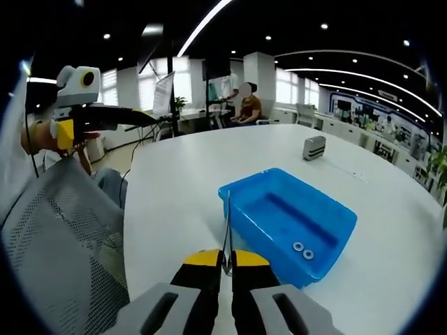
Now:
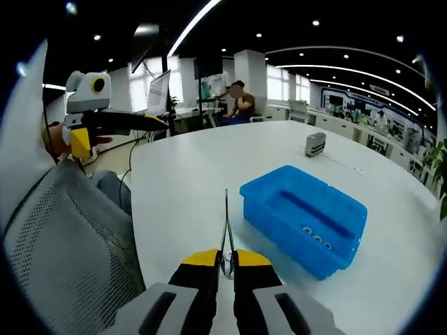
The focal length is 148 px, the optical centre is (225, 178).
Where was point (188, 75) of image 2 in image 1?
[197, 76]
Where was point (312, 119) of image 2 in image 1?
[319, 124]
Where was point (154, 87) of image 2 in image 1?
[160, 88]
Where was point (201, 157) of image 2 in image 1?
[197, 158]
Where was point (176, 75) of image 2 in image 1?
[185, 75]
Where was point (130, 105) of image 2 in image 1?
[138, 105]
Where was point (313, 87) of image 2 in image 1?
[323, 91]
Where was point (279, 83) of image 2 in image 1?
[288, 86]
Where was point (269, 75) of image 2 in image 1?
[278, 78]
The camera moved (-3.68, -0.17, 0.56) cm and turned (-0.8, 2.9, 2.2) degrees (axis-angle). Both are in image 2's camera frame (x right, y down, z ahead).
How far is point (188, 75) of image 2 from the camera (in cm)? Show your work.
Match in image 1: (197, 76)
Lens distortion: too large to triangulate
Depth by eye: about 353.9 cm
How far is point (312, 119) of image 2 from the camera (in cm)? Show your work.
Match in image 1: (319, 124)
Lens distortion: too large to triangulate
Depth by eye: about 234.7 cm
